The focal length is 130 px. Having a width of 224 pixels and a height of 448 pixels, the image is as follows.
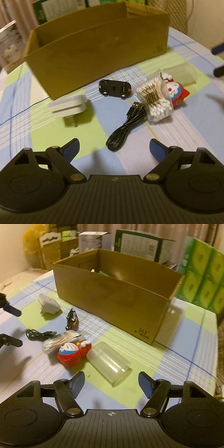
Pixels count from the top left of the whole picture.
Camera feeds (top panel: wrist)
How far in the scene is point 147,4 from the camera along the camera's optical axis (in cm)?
52.1

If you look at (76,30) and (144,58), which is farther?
(76,30)

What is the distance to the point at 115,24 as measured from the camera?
0.200 metres

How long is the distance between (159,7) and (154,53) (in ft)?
1.893

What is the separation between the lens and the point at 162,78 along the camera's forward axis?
0.698ft

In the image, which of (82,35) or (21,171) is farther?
(82,35)

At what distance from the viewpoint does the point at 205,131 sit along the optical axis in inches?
7.41

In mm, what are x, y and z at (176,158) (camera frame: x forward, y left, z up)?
(76, -44, -32)

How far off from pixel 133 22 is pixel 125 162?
0.844 feet

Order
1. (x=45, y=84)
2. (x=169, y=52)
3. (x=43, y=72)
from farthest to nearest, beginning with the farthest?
1. (x=169, y=52)
2. (x=45, y=84)
3. (x=43, y=72)

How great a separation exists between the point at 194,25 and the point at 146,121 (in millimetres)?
980

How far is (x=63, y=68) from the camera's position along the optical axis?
22.5cm

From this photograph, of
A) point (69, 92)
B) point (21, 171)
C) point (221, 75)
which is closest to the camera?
point (21, 171)

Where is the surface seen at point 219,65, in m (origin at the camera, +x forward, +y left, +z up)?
(0.280, -0.340, 0.146)

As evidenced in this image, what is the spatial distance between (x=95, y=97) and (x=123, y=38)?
13.7 centimetres

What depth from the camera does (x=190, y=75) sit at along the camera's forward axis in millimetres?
266

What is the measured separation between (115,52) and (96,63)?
0.045 meters

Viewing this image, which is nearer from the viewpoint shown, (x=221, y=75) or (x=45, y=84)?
(x=221, y=75)

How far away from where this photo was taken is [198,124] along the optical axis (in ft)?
0.649

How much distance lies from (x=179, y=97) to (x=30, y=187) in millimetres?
223

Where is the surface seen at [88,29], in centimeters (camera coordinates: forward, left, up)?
(18.6, 4.2, 14.2)

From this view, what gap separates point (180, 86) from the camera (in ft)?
0.653

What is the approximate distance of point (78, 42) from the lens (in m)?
0.199
